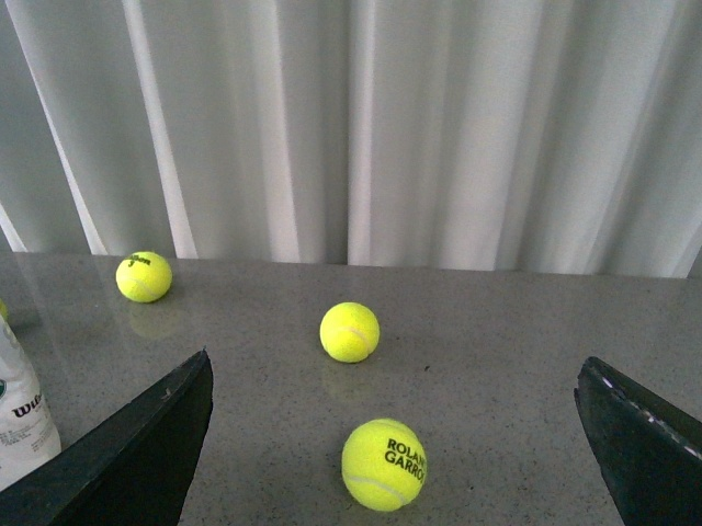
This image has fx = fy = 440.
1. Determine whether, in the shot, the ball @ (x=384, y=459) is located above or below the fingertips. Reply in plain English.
The ball @ (x=384, y=459) appears below the fingertips in the shot.
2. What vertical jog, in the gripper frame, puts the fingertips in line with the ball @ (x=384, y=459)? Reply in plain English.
In gripper coordinates, the vertical correction needed to align with the ball @ (x=384, y=459) is 0.213 metres down.
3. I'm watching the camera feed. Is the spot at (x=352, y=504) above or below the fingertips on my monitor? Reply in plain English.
The spot at (x=352, y=504) appears below the fingertips in the picture.
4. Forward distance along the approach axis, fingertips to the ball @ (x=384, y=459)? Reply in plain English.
Moving straight along its axis, the tool tip reaches the level of the ball @ (x=384, y=459) after 0.131 metres.
